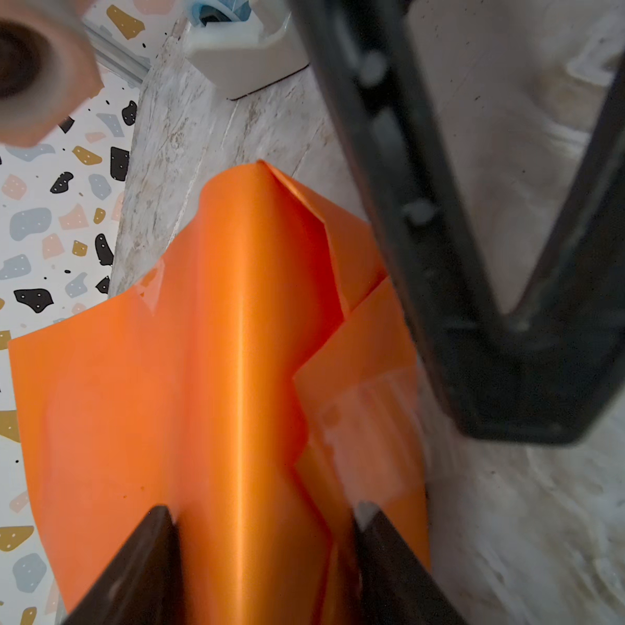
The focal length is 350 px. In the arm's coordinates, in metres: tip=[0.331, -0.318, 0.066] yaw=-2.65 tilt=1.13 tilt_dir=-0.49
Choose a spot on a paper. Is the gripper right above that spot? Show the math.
Paper: at (371, 411)
Where the gripper would land: (381, 510)
Offset right in the image ≈ 0.027 m (measured in the arm's xy plane; from this camera angle, the point appears left of the landing spot)
Offset up in the image ≈ 0.027 m
Image right, in the arm's axes = (cos(yaw), sin(yaw)) = (cos(-2.65), sin(-2.65)) = (-0.882, -0.472)
Image up, in the arm's axes = (-sin(yaw), cos(yaw)) = (0.472, -0.882)
Move = offset right × image right + offset up × image up = 0.027 × (-0.882, -0.472) + 0.027 × (0.472, -0.882) = (-0.011, -0.037) m
Goal = tip + move = (0.331, -0.318) + (-0.011, -0.037) = (0.320, -0.355) m
Distance to move = √((-0.011)² + (-0.037)²) = 0.039 m
Lined up (within 0.02 m)? 0.039 ≥ 0.02, so no
